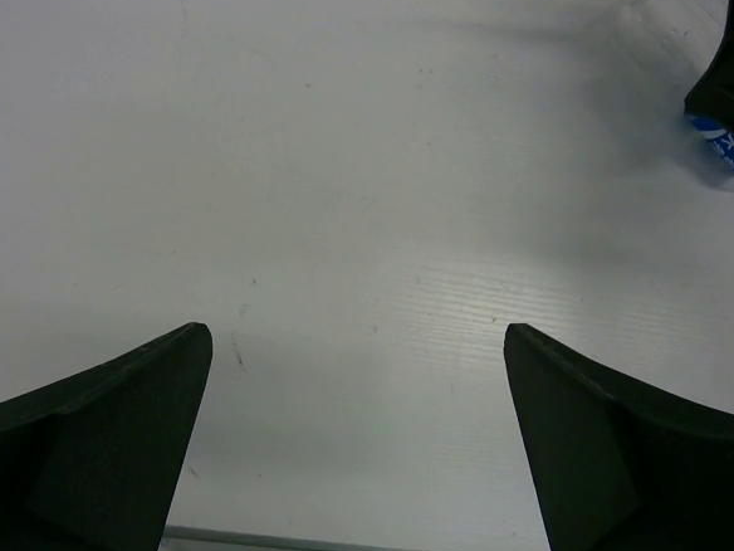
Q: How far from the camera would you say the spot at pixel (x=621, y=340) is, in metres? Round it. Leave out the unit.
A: 0.35
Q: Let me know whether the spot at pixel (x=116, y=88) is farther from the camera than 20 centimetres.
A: yes
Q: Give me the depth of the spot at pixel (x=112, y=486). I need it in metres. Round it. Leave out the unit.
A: 0.10
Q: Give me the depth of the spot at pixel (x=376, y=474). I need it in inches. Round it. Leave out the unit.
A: 13
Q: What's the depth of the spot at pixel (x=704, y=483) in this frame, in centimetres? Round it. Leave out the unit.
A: 6
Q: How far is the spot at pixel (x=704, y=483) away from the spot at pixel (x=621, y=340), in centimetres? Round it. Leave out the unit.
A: 33
